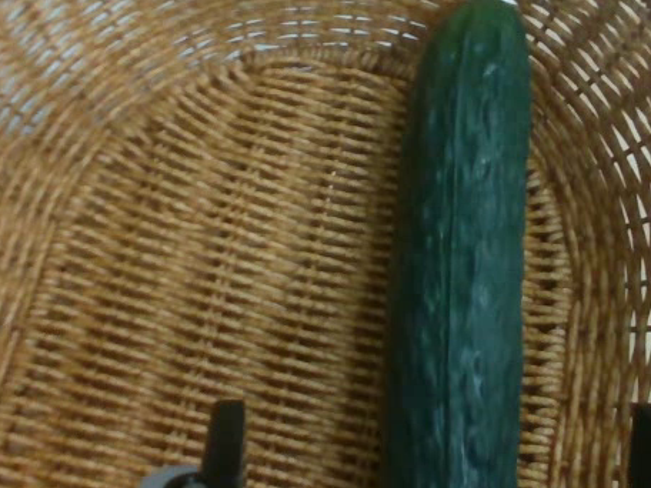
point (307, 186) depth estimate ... 298 millimeters
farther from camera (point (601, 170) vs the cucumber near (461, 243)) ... point (601, 170)
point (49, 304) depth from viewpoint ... 280 millimeters
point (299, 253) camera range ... 288 millimeters
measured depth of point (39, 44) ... 284 millimeters
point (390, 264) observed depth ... 267 millimeters
